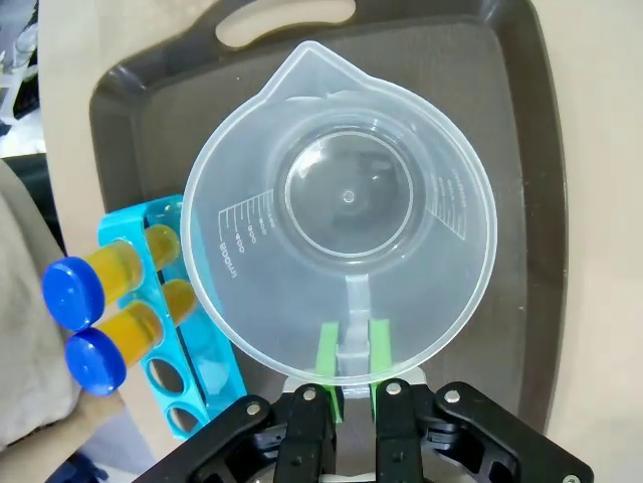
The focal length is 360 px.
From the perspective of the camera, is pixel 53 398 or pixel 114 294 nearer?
pixel 114 294

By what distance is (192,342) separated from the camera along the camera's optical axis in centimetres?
22.1

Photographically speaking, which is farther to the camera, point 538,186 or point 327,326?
point 538,186

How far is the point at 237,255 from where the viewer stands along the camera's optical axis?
0.446 feet

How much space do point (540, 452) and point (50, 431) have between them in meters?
0.535

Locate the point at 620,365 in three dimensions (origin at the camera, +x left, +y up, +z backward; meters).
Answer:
(-0.246, -0.098, -0.219)

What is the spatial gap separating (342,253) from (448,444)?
0.133 metres

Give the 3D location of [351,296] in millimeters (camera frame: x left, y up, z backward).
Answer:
(-13, -23, -172)

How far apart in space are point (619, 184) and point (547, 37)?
0.356ft

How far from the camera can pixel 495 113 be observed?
18.9 cm

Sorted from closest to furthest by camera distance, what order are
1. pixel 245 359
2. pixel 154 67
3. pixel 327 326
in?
pixel 327 326 → pixel 154 67 → pixel 245 359

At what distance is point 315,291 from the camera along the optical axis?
171 millimetres

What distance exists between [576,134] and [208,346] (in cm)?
28.1

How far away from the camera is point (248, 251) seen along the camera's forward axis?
146 mm

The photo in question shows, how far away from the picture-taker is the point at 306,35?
19.4 centimetres

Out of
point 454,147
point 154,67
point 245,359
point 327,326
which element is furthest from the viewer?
point 245,359

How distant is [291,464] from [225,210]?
8.6 centimetres

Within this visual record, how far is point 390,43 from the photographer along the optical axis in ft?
0.621

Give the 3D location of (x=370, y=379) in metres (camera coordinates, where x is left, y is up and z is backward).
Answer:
(-0.014, -0.042, -0.109)

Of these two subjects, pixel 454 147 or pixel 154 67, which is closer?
pixel 454 147

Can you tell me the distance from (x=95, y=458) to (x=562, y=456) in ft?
9.405

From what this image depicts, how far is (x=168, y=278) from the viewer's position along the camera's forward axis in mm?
214

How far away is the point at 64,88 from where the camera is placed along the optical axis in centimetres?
23.3
